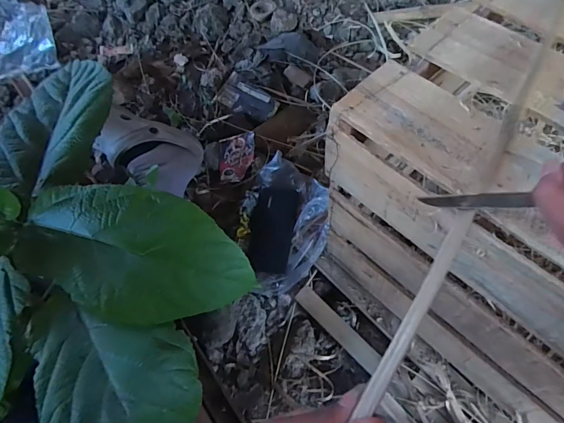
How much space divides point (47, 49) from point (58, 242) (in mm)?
762

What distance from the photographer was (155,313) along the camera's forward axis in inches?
14.77

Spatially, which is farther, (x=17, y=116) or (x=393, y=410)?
(x=393, y=410)

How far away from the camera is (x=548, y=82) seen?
1.192ft

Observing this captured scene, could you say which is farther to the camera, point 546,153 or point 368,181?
point 368,181

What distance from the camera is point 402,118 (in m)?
0.365

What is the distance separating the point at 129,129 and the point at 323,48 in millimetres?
506

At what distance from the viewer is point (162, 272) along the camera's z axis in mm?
365

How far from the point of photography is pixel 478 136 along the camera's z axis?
0.347 meters

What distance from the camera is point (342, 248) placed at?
608mm

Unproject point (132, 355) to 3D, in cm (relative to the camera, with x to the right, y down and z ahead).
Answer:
(-13.7, 13.1, 37.4)

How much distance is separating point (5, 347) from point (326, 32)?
0.898 m

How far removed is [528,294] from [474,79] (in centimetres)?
21.1

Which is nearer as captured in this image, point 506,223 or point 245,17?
point 506,223

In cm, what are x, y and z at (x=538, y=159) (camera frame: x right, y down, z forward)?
(22.3, -4.5, 32.6)

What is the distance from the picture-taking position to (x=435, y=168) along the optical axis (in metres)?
0.338

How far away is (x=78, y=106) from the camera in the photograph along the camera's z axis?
1.402ft

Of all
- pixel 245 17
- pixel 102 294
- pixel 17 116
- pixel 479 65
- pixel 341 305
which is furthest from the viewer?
pixel 245 17

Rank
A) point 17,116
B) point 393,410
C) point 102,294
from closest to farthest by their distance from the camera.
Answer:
point 102,294 → point 17,116 → point 393,410

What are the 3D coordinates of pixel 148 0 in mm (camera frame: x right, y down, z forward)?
(-336, -532, 962)

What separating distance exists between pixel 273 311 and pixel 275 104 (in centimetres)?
44.1

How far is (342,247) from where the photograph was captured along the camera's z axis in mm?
606

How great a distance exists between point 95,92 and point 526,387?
0.597m
